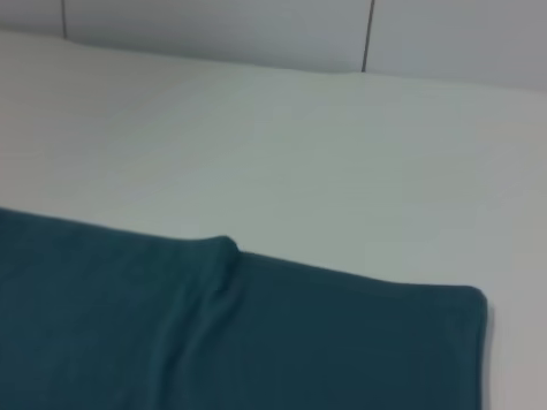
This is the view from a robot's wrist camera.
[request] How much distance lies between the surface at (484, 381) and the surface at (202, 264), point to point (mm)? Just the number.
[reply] 181
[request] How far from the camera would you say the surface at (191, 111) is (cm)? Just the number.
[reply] 72.2
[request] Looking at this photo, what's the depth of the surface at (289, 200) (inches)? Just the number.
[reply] 21.5
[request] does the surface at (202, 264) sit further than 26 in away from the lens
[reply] no
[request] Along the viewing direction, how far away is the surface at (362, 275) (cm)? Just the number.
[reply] 45.3
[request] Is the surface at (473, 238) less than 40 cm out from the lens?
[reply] no
